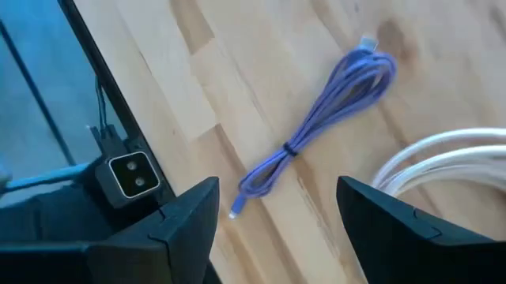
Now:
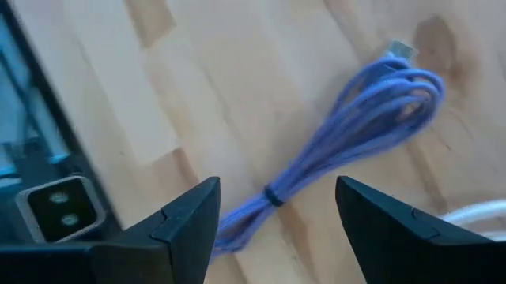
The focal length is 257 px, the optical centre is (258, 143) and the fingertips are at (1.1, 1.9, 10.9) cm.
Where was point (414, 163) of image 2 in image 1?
[384, 117]
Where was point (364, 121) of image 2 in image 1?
[349, 88]
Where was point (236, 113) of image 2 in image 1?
[259, 94]
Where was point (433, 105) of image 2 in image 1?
[391, 75]
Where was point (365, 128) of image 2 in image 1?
[350, 93]
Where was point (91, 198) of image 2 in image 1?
[152, 167]
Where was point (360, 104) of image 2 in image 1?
[344, 78]
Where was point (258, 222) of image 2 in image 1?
[279, 169]
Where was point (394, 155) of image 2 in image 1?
[371, 111]
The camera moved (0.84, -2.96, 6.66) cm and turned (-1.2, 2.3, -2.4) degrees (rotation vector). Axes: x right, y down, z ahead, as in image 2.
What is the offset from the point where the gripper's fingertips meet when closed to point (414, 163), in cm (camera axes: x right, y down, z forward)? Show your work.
In image 1: (384, 117)
Lens distortion: small
Corrected for the turn = (384, 117) rotated by (1.2, -2.3, 2.4) degrees = (373, 117)
Parallax in y = 117 - 163 = -46 px
Pixels from centre = 117 - 143 = -26 px
Depth = (focal length * move down - pixels from centre * move ahead) / parallax = (257 * (-2.96) - (-26) * 6.66) / (-46) = (-760.72 - (-173.16)) / (-46) = -587.56 / (-46) = 12.8 cm
Right of the camera = (x - centre x) * depth / focal length = (414 - 258) * 12.8 / 257 = 7.8 cm
Down from the camera = (y - centre y) * depth / focal length = (163 - 143) * 12.8 / 257 = 1.0 cm
Offset = (right, down, depth) - fingertips = (7.8, 1.0, 12.8) - (1.1, 1.9, 10.9) = (6.7, -0.9, 1.9) cm
Between the fingers? no
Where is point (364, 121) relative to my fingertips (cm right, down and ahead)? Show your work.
In image 1: (349, 88)
Lens distortion: small
Corrected for the turn = (349, 88) rotated by (1.2, -2.3, 2.4) degrees = (340, 87)
Parallax in y = 87 - 121 = -34 px
Pixels from centre = 87 - 143 = -56 px
Depth = (focal length * move down - pixels from centre * move ahead) / parallax = (257 * (-2.96) - (-56) * 6.66) / (-34) = (-760.72 - (-372.96)) / (-34) = -387.76 / (-34) = 11.4 cm
Right of the camera = (x - centre x) * depth / focal length = (364 - 258) * 11.4 / 257 = 4.7 cm
Down from the camera = (y - centre y) * depth / focal length = (121 - 143) * 11.4 / 257 = -1.0 cm
Offset = (right, down, depth) - fingertips = (4.7, -1.0, 11.4) - (1.1, 1.9, 10.9) = (3.6, -2.9, 0.5) cm
Between the fingers? no
